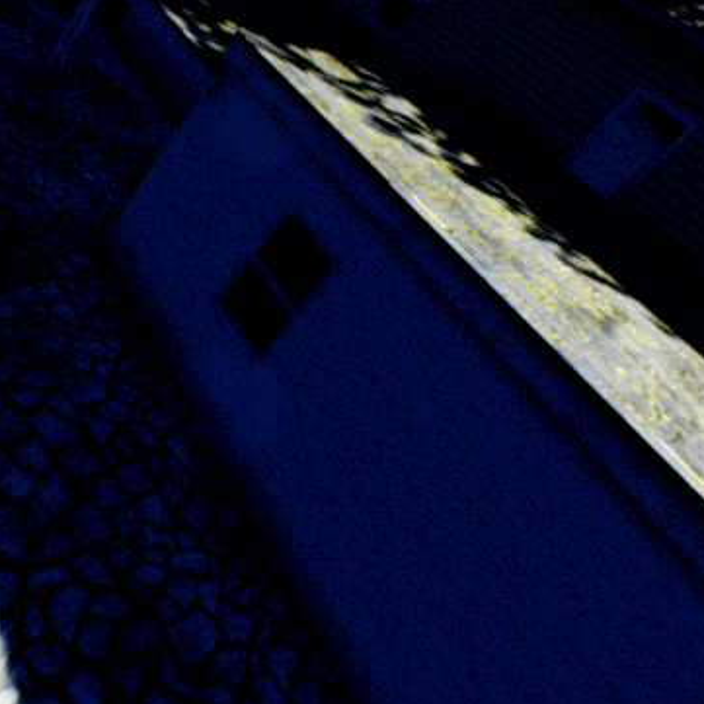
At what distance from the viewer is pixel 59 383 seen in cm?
600

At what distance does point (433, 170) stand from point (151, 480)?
430 cm

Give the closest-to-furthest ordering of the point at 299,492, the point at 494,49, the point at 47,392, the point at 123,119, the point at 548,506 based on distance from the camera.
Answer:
1. the point at 548,506
2. the point at 47,392
3. the point at 299,492
4. the point at 494,49
5. the point at 123,119

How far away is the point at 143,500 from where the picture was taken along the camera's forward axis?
19.2 feet

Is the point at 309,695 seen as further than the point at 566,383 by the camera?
Yes

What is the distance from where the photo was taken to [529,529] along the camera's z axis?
538cm

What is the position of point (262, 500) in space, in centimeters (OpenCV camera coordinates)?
(-97, 148, 671)

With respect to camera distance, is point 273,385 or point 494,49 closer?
point 273,385

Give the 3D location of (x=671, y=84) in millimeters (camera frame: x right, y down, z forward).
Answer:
(4485, -3869, 9265)

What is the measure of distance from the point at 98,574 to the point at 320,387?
2.56 m

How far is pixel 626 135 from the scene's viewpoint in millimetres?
16143

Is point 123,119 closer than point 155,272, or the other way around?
point 155,272

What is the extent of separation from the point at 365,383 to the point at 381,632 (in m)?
2.12

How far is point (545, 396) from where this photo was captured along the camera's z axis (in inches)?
206

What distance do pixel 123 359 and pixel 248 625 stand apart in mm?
2988

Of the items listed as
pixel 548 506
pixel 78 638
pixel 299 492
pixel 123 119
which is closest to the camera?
pixel 78 638

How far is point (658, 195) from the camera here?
9420 mm

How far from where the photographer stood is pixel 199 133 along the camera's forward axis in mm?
7215

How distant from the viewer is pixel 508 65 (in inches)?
409

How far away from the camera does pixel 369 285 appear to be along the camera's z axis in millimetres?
6043

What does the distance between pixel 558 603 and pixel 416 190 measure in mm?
3514

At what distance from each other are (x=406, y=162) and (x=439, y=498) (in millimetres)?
3225

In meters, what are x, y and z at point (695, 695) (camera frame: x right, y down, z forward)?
(2.12, 2.12, 4.89)
